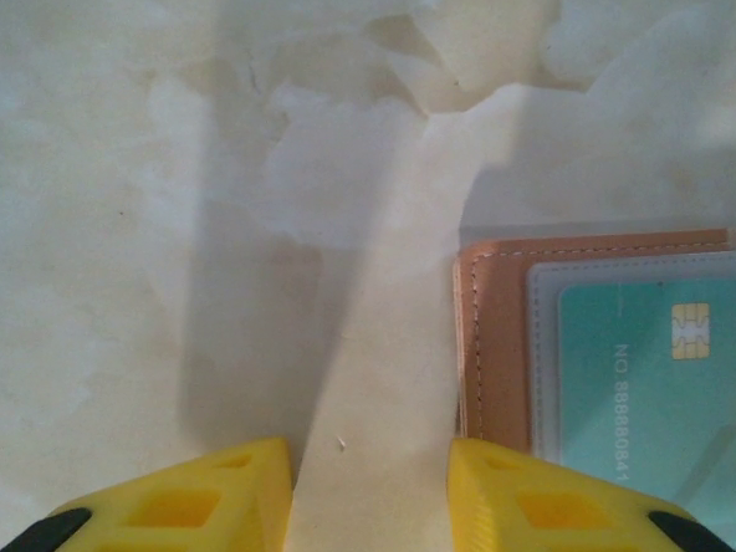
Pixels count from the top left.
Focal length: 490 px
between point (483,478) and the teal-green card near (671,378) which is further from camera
teal-green card near (671,378)

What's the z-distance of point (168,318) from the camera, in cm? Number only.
9.0

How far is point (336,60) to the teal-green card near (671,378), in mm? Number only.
90

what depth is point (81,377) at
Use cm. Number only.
8.8

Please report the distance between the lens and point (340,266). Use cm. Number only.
9.4

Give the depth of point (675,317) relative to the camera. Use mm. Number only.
96

